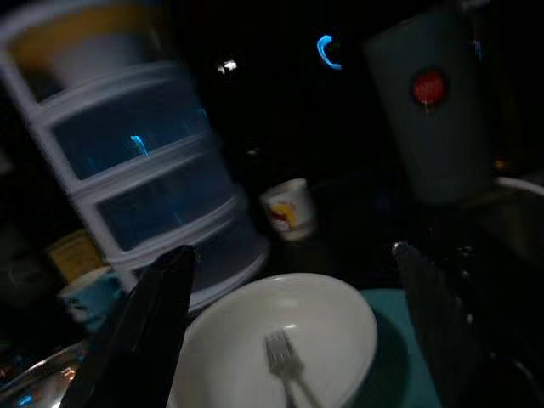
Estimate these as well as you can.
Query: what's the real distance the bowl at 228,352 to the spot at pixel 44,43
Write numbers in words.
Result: Forty-one centimetres.
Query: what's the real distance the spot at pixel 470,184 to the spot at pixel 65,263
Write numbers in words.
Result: Sixty-seven centimetres.
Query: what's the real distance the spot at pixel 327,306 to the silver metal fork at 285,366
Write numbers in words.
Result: Six centimetres.
